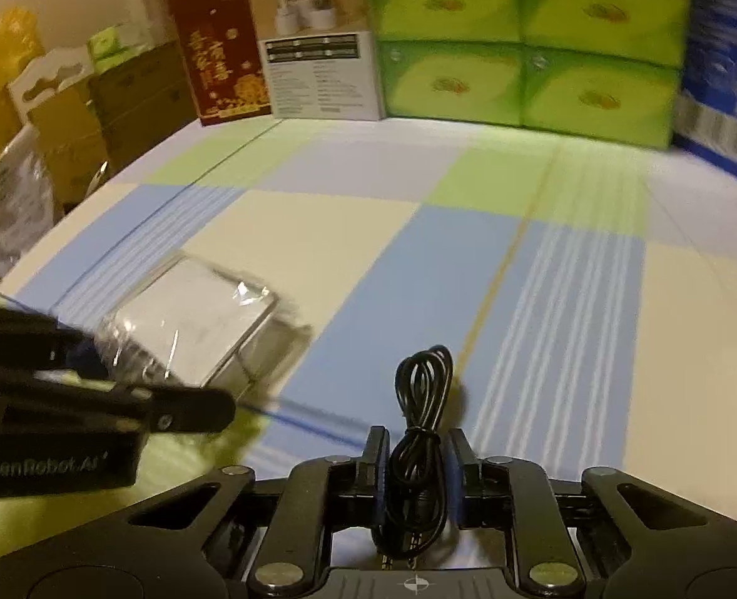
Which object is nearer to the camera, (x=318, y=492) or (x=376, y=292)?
(x=318, y=492)

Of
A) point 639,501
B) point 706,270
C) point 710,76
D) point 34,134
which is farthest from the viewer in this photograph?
point 34,134

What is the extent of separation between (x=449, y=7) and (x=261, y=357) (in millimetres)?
318

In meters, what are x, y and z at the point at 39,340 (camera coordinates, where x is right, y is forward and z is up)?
(-0.141, 0.164, -0.015)

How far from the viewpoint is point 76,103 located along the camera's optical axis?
34.33 inches

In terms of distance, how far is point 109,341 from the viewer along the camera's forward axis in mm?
182

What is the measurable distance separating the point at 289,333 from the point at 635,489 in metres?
0.184

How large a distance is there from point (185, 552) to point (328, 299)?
0.631 ft

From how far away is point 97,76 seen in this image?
85.6 cm

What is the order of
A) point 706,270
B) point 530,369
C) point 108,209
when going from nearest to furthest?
1. point 530,369
2. point 706,270
3. point 108,209

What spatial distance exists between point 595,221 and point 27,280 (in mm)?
448

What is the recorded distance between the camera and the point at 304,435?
186mm

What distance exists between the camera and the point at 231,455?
7.19 inches

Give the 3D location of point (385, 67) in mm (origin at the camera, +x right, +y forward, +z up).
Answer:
(11, 401, 217)

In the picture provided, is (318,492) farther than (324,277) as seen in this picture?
No

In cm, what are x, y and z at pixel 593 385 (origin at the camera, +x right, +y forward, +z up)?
(9.4, 17.9, -3.6)

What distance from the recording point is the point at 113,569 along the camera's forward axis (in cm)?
5.1

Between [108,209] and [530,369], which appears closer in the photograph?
[530,369]

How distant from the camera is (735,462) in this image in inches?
5.33

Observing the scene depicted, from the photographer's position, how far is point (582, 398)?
0.175m

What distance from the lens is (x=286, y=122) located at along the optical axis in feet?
1.538

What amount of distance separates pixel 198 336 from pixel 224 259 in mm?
113

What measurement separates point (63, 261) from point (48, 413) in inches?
11.92
